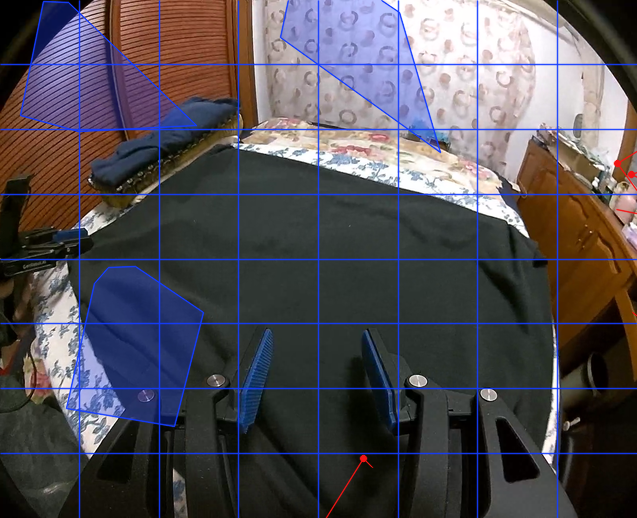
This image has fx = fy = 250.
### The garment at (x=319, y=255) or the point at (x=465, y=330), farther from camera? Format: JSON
{"estimate": "garment at (x=319, y=255)"}

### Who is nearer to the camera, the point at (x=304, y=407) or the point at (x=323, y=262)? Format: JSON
{"estimate": "point at (x=304, y=407)"}

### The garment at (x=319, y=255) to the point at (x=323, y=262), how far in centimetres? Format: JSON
{"estimate_cm": 0.8}

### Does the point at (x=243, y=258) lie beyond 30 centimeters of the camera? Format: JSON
{"estimate": false}

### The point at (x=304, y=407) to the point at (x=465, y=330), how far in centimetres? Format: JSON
{"estimate_cm": 10.9}

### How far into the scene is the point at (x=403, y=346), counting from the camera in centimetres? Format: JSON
{"estimate_cm": 13.5}

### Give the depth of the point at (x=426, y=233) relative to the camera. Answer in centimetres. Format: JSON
{"estimate_cm": 20.1}

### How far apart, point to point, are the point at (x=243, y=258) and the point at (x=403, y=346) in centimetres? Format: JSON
{"estimate_cm": 13.3}

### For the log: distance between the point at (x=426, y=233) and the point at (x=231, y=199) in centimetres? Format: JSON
{"estimate_cm": 19.8}

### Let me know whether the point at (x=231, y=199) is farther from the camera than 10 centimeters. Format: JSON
{"estimate": true}

